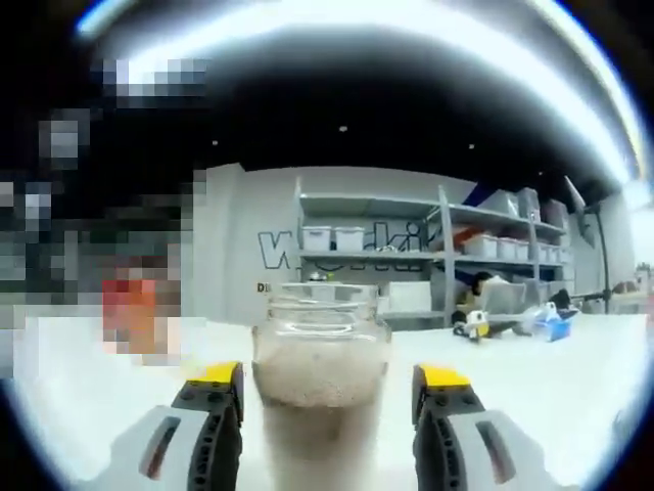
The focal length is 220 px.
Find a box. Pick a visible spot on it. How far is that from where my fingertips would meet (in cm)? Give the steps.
Where the fingertips would meet: at (345, 352), depth ≈ 12.8 cm
Box: at (348, 235), depth ≈ 203.8 cm
Ahead = object depth - fingertip depth = 203.8 - 12.8 = 191.0 cm
Right of the fingertips ≈ 19.2 cm
Down from the fingertips ≈ -32.5 cm
Distance = √(ahead² + right² + down²) = √(191.0² + 19.2² + (-32.5)²) = 194.7 cm
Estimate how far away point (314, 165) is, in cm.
276.6
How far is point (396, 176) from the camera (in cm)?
269.1
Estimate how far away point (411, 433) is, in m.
0.18
